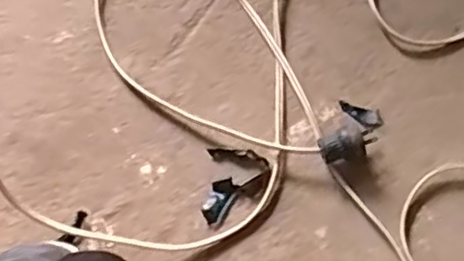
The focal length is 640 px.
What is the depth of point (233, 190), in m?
0.649
